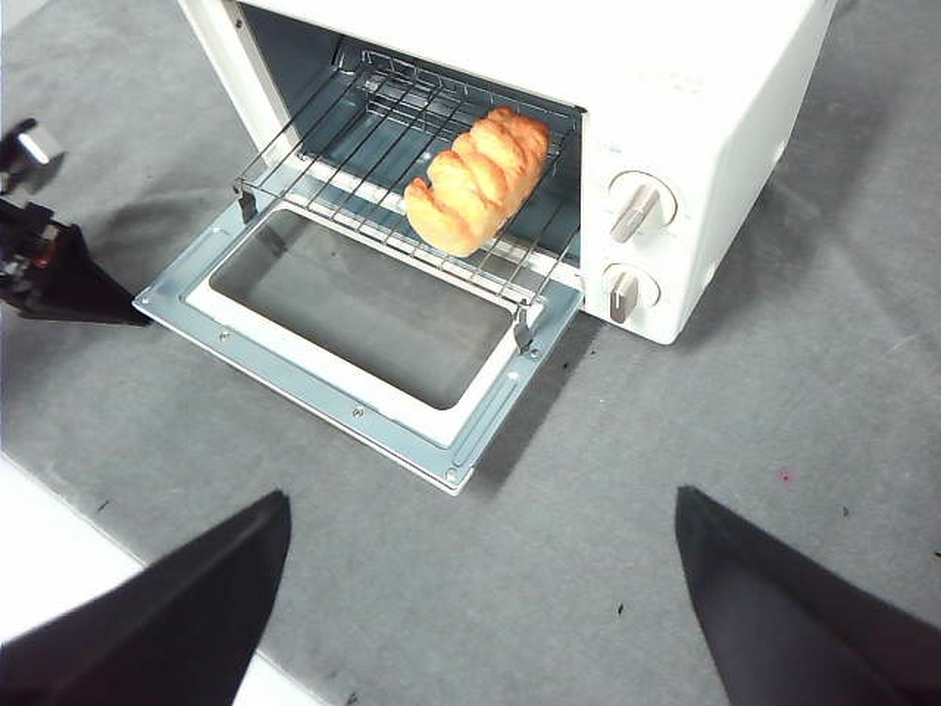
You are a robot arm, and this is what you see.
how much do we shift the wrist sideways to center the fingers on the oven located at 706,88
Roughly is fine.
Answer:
right 10cm
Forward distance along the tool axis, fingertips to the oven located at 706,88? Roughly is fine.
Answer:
~22cm
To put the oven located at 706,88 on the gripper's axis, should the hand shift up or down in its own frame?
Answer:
up
